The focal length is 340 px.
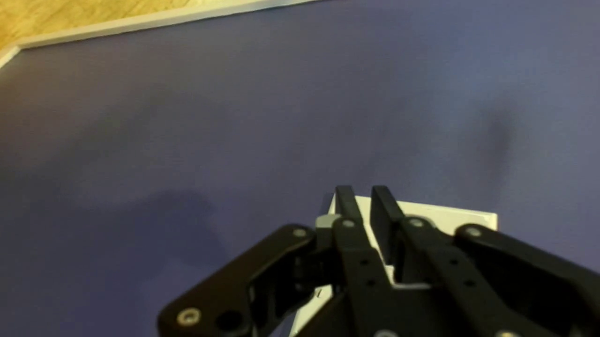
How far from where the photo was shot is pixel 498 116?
0.308m

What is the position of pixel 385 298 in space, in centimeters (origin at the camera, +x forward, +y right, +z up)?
(8.2, 2.0, -3.1)

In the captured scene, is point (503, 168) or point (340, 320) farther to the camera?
point (503, 168)

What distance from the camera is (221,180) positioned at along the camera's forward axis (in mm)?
341

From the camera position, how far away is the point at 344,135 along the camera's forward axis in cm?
33.7

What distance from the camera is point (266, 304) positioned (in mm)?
102

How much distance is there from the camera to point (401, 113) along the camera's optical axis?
336 millimetres

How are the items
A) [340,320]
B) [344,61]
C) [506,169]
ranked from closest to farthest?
[340,320] < [506,169] < [344,61]

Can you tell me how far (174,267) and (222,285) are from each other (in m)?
0.224

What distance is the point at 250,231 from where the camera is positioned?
0.975 ft

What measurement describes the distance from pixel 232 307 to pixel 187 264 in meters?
0.225

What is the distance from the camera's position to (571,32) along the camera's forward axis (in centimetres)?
35.6

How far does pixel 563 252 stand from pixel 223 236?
25.2 centimetres

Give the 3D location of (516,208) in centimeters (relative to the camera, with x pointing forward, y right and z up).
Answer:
(25.5, 15.9, -2.8)

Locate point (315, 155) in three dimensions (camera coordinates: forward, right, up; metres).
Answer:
(0.331, 0.013, 0.014)

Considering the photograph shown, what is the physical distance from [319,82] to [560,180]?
9.77 inches

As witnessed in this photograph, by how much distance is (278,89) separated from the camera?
0.409 meters

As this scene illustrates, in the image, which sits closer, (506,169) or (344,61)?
(506,169)

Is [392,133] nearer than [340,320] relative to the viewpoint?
No

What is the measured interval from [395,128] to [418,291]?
0.817 ft

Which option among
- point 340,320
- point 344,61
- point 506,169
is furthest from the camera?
point 344,61

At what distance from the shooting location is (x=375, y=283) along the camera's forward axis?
0.290ft
